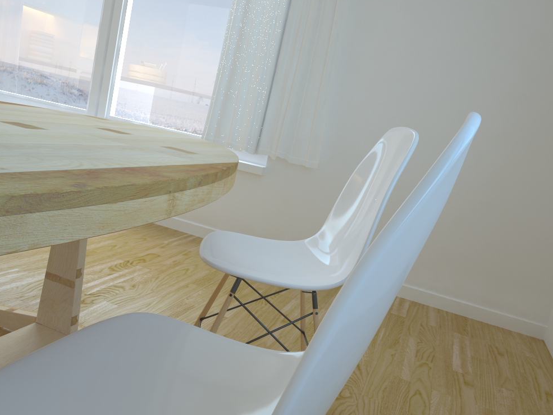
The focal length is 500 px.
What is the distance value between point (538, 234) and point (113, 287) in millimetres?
2124

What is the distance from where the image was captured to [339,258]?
141 centimetres

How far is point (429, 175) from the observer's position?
40 cm

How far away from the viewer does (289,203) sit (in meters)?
3.04

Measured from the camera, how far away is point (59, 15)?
3572mm

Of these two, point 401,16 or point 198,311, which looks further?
point 401,16

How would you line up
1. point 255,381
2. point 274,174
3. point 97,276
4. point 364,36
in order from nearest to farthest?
point 255,381 < point 97,276 < point 364,36 < point 274,174

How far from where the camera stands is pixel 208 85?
3.24 metres

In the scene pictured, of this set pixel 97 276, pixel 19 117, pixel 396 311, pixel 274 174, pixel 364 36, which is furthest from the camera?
pixel 274 174

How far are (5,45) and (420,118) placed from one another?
125 inches

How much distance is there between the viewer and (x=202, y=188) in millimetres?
942

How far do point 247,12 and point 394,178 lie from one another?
6.73 ft

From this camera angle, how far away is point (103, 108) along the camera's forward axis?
3486mm

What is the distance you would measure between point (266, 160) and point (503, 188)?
137cm

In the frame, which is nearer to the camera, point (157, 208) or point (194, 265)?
point (157, 208)

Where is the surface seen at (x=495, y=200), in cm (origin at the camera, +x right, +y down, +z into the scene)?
(117, -4, 265)

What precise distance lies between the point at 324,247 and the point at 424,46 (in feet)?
5.47

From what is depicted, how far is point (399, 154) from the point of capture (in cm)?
132

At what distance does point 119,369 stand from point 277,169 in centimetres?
236

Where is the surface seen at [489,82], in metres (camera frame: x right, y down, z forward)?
(1.13, -0.66, 2.60)

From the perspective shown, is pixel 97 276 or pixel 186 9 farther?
pixel 186 9

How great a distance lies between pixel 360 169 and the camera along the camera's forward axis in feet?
5.00

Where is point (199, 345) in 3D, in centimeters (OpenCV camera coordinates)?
(-13, 23, 84)
